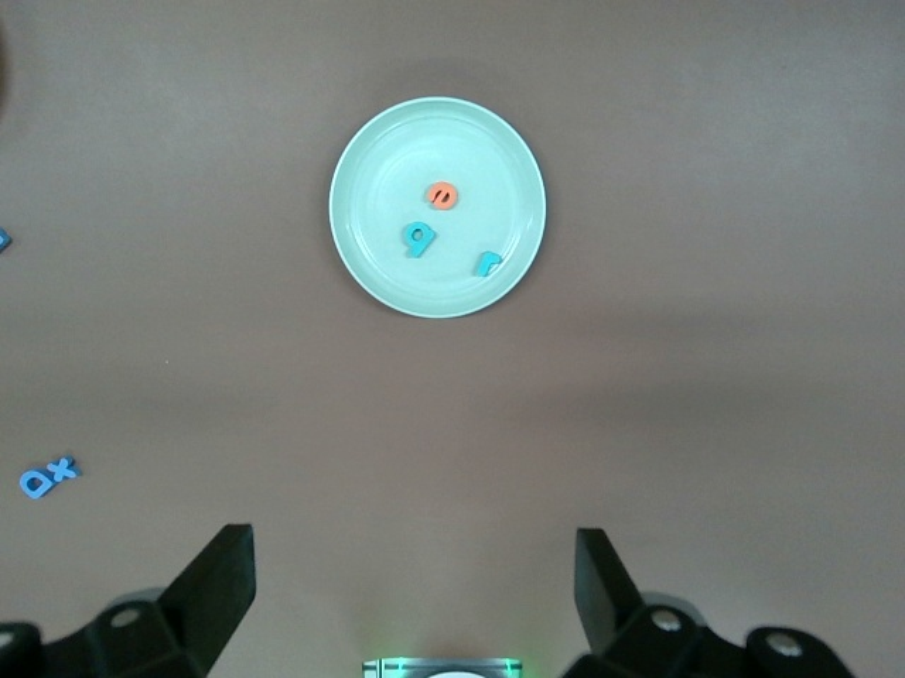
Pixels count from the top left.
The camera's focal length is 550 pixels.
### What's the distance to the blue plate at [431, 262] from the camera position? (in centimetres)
Around 53.4 cm

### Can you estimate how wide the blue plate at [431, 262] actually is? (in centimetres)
Around 19.7 cm

